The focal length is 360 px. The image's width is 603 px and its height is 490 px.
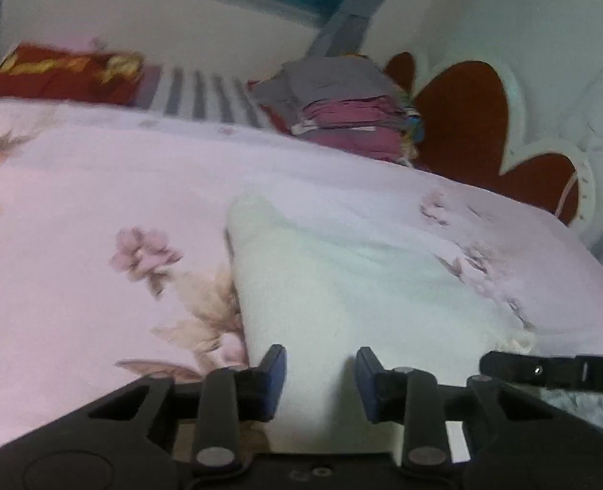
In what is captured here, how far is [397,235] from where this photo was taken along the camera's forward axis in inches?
15.38

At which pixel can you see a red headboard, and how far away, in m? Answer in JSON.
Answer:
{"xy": [466, 109], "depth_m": 1.295}

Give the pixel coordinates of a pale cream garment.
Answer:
[355,289]

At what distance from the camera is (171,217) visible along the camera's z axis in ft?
0.897

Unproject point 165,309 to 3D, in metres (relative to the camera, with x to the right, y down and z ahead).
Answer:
(-0.083, 0.038, 0.206)

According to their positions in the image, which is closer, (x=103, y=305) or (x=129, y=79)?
(x=103, y=305)

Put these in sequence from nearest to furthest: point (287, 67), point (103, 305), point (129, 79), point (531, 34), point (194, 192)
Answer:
point (103, 305) < point (194, 192) < point (129, 79) < point (531, 34) < point (287, 67)

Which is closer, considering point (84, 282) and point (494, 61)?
point (84, 282)

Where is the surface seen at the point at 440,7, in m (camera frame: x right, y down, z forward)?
(0.724, -1.308, 1.531)

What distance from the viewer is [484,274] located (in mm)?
414

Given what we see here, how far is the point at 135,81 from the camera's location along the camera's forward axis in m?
0.980

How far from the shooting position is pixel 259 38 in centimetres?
158.2

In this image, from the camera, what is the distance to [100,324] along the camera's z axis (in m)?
0.179

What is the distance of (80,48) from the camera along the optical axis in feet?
4.206

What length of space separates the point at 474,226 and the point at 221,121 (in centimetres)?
93.5

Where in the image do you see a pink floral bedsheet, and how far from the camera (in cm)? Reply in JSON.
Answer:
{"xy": [65, 210], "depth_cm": 23.0}

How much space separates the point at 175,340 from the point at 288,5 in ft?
6.030

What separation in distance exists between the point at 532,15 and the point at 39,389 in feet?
5.744

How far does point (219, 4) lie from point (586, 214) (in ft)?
5.732

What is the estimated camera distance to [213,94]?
135.8 cm
